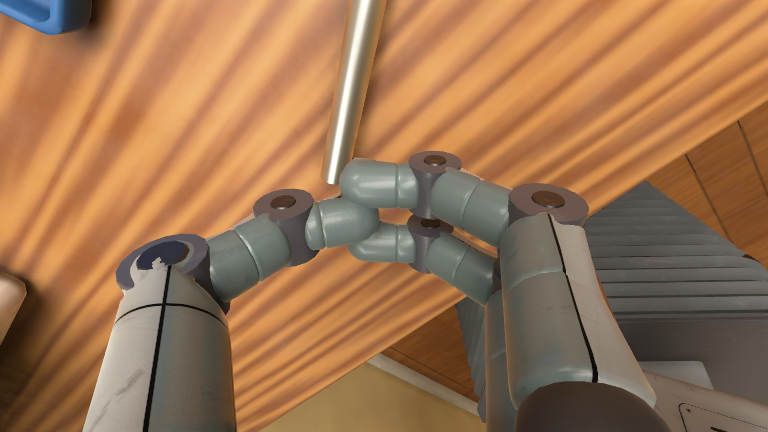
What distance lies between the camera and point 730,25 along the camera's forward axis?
200mm

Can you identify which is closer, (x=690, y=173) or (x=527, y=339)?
(x=527, y=339)

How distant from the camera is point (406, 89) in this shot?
214 mm

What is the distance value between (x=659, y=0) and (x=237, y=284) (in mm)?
269

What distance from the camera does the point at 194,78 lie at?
204mm

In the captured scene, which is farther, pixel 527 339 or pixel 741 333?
pixel 741 333

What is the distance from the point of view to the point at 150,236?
272 mm

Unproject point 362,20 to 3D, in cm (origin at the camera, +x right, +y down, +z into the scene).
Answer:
(-1.1, -10.4, 17.4)

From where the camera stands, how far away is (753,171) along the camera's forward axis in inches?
45.55

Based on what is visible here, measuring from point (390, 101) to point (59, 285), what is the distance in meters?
0.343

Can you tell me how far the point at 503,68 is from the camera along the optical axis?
0.209m

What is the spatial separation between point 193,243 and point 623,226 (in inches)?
27.62

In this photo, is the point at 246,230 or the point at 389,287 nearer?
the point at 246,230

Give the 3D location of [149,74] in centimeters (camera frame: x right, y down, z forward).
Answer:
(-14.5, -8.8, 20.2)

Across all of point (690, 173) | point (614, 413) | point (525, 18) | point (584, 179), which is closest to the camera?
point (614, 413)

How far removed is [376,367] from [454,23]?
1.705m

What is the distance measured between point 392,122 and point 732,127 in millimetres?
1417

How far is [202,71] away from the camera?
202 millimetres

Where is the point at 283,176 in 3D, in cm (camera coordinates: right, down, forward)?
(-7.6, -3.0, 24.6)

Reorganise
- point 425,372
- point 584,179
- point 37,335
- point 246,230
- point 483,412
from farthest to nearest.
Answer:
point 425,372 → point 483,412 → point 37,335 → point 584,179 → point 246,230

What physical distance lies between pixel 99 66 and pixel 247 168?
3.96 inches

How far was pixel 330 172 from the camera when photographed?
0.735 ft

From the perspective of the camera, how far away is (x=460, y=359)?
1.757m
